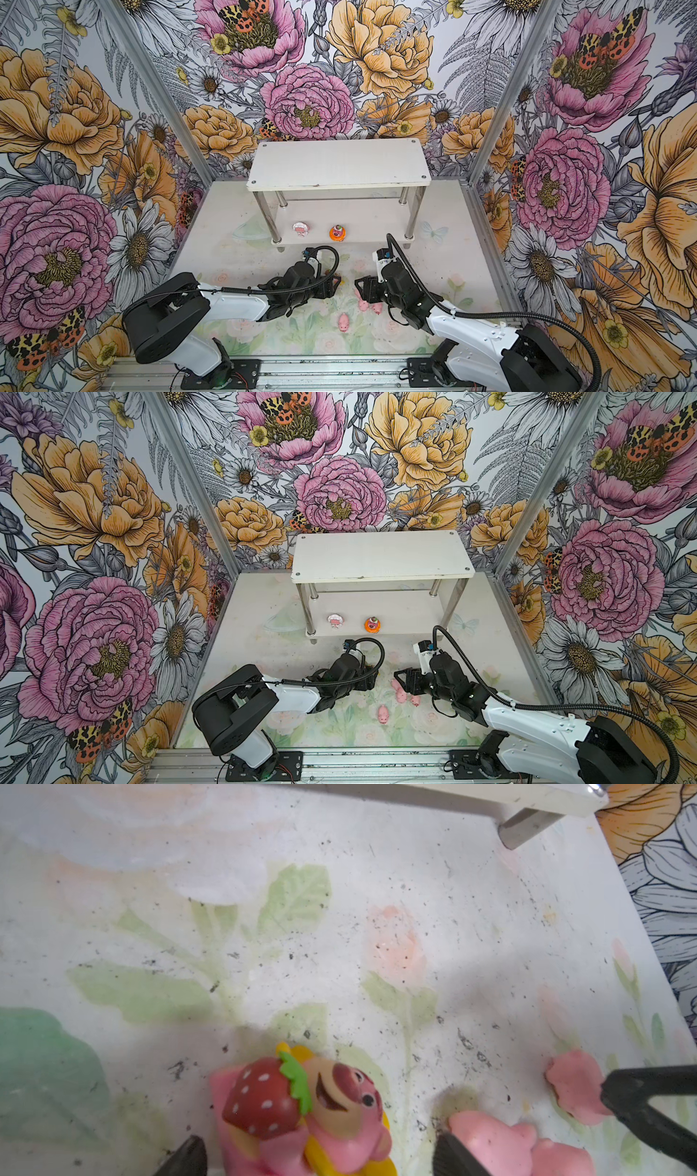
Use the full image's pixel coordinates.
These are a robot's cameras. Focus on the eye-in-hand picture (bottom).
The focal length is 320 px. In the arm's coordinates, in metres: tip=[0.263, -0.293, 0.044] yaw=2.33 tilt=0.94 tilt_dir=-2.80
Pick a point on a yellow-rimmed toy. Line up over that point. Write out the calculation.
Yellow-rimmed toy: pixel (311, 1128)
Going straight down, the gripper lands at: (320, 1158)
Error right in the picture ≈ -0.004 m
Error up in the picture ≈ 0.008 m
Picture right, in the arm's axes = (cos(yaw), sin(yaw)) = (cos(2.33), sin(2.33)) = (-0.688, 0.725)
Picture up, in the arm's axes = (-sin(yaw), cos(yaw)) = (-0.725, -0.688)
Move = error right * picture right + error up * picture up = -0.004 * (-0.688, 0.725) + 0.008 * (-0.725, -0.688) = (-0.003, -0.008) m
Target = tip + move = (0.263, -0.293) + (-0.003, -0.008) = (0.260, -0.301) m
Length of the move = sqrt((-0.003)^2 + (-0.008)^2) = 0.009 m
Lined up already (within 0.02 m)? 0.009 < 0.02, so yes
